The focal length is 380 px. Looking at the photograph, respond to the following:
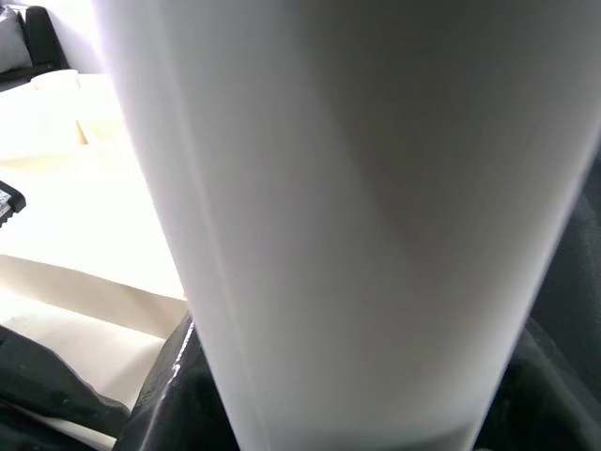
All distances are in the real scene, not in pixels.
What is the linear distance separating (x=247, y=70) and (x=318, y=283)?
0.027 metres

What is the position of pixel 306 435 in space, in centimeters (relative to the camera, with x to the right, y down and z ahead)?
(0.1, 3.4, 5.9)

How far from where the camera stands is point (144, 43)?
1.52 inches

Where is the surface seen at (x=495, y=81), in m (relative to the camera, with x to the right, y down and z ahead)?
(0.020, -0.014, 0.039)

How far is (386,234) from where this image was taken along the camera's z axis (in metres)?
0.046

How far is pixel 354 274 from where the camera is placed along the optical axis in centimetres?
4.9

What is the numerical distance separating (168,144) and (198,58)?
0.037ft

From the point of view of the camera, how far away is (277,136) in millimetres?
40

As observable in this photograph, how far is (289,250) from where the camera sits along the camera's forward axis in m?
0.048

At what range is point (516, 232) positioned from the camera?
4.9 centimetres

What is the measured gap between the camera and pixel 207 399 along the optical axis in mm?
59

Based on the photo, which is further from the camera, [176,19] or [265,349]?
[265,349]

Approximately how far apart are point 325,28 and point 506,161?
0.025 meters

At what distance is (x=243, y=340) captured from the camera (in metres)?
0.056

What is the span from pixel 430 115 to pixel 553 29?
0.014 meters
